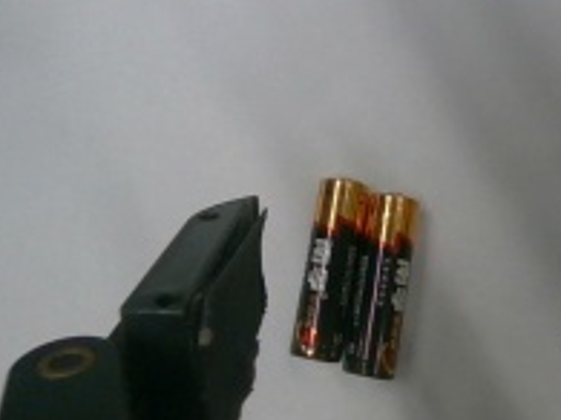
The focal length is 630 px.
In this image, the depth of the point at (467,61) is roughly one hundred eighty-six millimetres.
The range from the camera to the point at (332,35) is one hundred ninety-three millimetres.
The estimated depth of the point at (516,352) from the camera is one hundred seventy millimetres.
